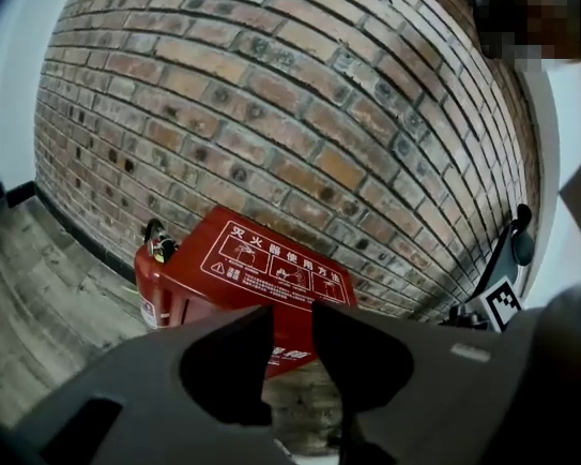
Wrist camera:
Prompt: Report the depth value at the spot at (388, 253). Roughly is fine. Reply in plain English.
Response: From the viewpoint of this photo, the spot at (388, 253) is 17 inches away.

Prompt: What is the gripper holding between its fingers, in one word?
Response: Nothing

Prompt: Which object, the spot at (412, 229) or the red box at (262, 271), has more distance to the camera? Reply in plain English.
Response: As for the spot at (412, 229) and the red box at (262, 271), the farther away is the spot at (412, 229).

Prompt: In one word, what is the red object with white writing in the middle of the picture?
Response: Box

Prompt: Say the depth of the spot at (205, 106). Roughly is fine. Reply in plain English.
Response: In this image, the depth of the spot at (205, 106) is roughly 9 inches.

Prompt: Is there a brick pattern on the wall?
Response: Yes, there is

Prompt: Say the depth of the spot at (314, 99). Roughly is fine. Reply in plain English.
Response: The depth at the spot at (314, 99) is 10 inches.

